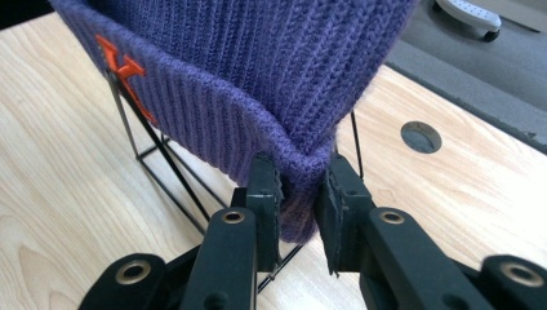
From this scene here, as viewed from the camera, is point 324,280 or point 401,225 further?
point 324,280

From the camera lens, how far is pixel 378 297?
6.4cm

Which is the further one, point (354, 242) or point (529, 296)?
point (354, 242)

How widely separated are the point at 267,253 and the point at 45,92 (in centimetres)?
41.8

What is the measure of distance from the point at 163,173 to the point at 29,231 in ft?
0.419

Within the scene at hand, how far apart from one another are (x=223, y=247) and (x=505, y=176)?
0.374 metres

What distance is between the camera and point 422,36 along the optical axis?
142.5 cm

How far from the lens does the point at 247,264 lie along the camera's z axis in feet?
0.174

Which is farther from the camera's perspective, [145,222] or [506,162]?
[506,162]

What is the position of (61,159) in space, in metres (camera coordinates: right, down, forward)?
(-0.231, 0.005, 0.303)

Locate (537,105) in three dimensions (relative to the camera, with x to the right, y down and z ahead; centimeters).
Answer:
(112.1, -20.9, 118.2)

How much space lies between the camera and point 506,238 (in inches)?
10.81

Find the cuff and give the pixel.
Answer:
(213, 123)

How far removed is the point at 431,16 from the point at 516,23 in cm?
45.0

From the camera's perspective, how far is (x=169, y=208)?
0.277 metres

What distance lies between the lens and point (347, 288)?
24.3 cm

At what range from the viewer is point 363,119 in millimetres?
351

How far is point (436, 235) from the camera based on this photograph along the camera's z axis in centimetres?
27.2
